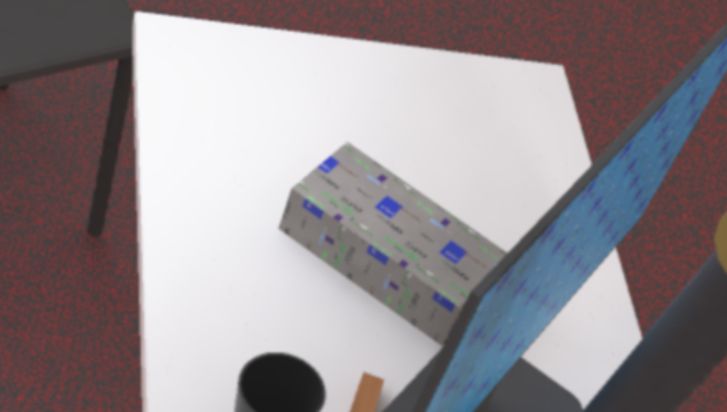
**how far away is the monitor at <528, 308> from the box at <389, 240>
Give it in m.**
0.34 metres

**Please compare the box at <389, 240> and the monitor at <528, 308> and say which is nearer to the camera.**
The monitor

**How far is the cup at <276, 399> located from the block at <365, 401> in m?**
0.11 metres

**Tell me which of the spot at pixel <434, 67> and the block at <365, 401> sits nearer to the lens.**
The block at <365, 401>

